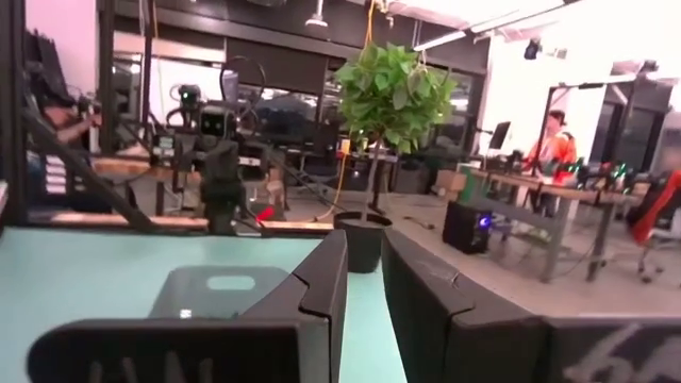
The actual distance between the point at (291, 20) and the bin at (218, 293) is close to 488 cm.
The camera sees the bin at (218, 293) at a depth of 44 cm.
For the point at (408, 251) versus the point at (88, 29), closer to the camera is the point at (408, 251).
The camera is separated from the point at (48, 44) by 311 cm.
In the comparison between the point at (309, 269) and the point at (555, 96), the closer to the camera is the point at (309, 269).
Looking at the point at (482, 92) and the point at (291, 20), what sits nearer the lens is the point at (291, 20).
